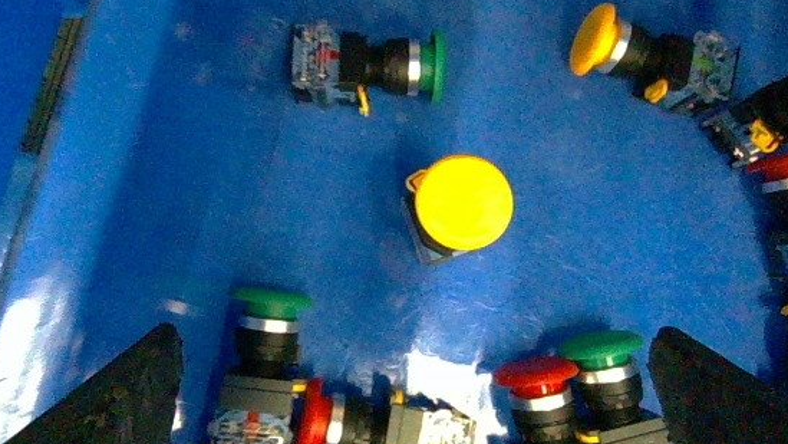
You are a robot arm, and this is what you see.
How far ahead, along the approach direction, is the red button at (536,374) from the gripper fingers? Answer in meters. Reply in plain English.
The fingertips would draw even with the red button at (536,374) after a forward move of 0.095 m.
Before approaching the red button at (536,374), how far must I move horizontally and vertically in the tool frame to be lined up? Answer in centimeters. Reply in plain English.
Aligning the claw with the red button at (536,374) in the gripper's own frame takes 6.7 cm right and 10.7 cm down.
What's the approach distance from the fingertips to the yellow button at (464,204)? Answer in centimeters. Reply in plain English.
The approach depth from the fingertips to the yellow button at (464,204) is about 10.6 cm.
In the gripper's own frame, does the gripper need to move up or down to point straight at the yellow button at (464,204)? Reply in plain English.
In the gripper frame, pointing straight at the yellow button at (464,204) requires the gripper to move down.
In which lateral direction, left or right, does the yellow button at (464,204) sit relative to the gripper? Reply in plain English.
To center on the yellow button at (464,204), the arm must translate right.
